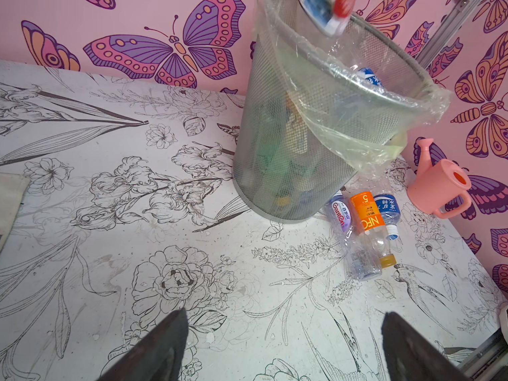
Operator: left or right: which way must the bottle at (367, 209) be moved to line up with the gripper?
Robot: left
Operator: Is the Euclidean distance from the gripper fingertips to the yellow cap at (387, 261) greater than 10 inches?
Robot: yes
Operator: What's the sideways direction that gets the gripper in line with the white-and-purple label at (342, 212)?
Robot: right
